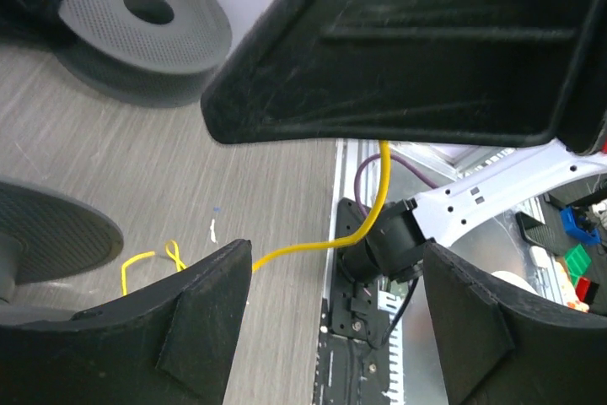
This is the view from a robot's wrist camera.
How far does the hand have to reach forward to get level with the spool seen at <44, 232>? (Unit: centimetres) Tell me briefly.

Something like 4.6 centimetres.

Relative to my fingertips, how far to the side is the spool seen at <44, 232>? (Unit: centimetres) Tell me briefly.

Estimate: 17.9 centimetres left.

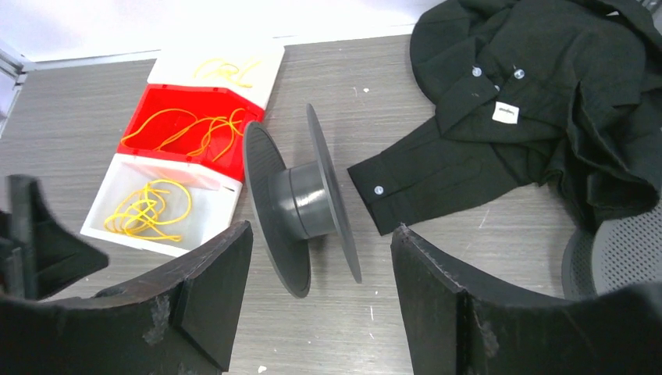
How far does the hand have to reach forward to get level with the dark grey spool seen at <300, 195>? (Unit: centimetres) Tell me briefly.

Something like 13.0 centimetres.

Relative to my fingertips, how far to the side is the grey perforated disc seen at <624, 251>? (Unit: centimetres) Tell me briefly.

Estimate: 29.9 centimetres right.

